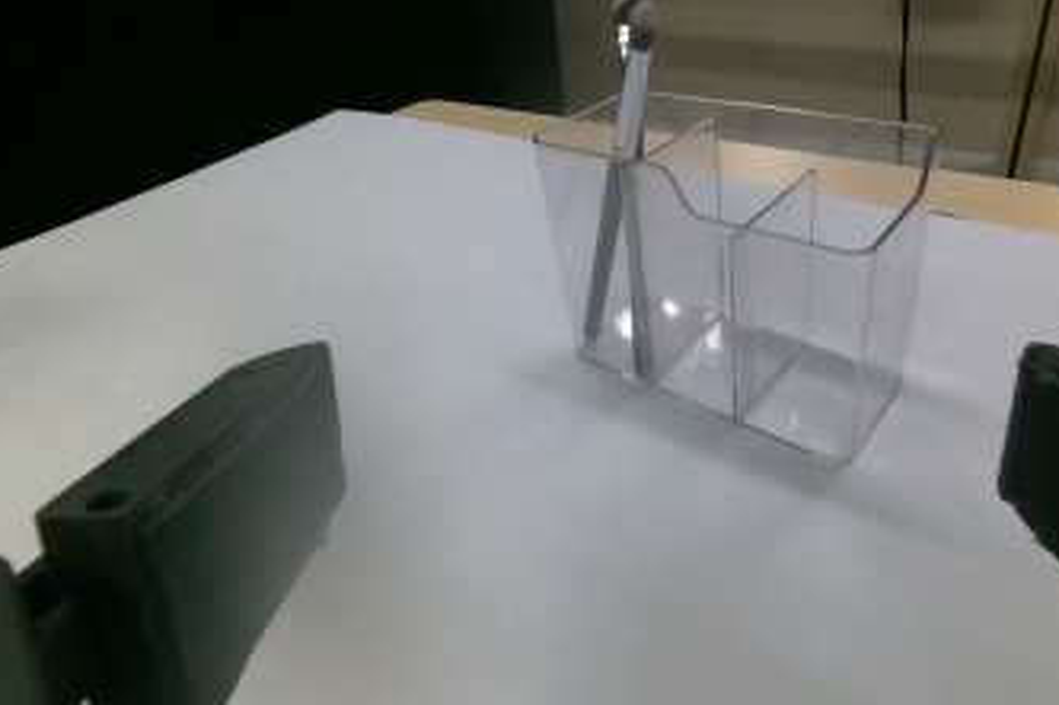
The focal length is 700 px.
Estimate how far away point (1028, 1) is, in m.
1.188
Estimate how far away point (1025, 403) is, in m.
0.075
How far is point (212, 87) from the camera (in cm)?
88.1
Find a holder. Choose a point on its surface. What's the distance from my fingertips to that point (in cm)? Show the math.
Where the fingertips would meet: pixel (663, 361), depth: about 11.2 cm
Holder: pixel (738, 240), depth: about 21.2 cm
Ahead = object depth - fingertip depth = 21.2 - 11.2 = 10.0 cm
Right of the fingertips: about 3.1 cm
Down from the fingertips: about -3.1 cm
Straight-line distance = sqrt(ahead^2 + right^2 + down^2) = sqrt(10.0^2 + 3.1^2 + (-3.1)^2) = 10.9 cm
